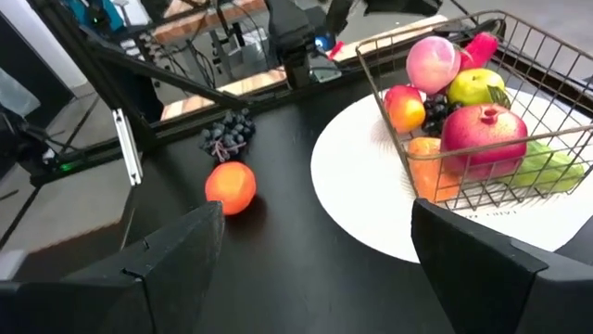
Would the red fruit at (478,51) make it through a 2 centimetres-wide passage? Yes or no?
no

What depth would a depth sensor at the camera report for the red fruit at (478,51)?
about 43.4 centimetres

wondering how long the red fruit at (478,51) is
about 6.3 centimetres

